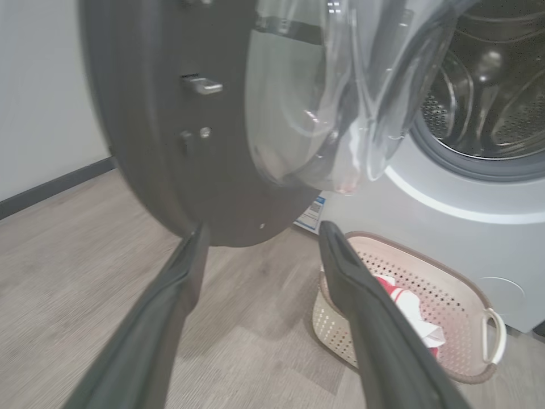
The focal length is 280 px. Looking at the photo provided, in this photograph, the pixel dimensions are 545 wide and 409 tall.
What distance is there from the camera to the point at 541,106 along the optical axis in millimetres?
450

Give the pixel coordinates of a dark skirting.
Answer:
(5, 205)

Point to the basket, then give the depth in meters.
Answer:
[454, 290], 0.562 meters

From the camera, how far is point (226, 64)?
166 mm

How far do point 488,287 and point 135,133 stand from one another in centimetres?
75.6

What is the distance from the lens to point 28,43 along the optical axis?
0.617 metres

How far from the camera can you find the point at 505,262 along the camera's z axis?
561mm

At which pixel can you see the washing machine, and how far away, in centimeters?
(504, 239), 54.1 centimeters

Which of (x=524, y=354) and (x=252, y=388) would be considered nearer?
(x=252, y=388)

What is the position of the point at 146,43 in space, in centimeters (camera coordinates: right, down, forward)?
(-5.6, -7.2, 12.6)

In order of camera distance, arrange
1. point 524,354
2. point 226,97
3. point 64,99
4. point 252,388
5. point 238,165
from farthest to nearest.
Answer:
point 64,99 → point 524,354 → point 252,388 → point 238,165 → point 226,97

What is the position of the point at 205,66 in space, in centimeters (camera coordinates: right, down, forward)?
(-3.7, -7.5, 15.4)

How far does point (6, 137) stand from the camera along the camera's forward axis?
0.655 m

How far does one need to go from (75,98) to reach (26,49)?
15.5 cm

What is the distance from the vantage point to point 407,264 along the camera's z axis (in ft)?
1.991

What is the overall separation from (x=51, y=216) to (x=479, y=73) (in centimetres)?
102.9

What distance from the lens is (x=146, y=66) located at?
13.0cm

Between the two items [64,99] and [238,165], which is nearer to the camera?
[238,165]

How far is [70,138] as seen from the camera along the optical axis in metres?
0.792

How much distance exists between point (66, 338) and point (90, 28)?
0.598 meters
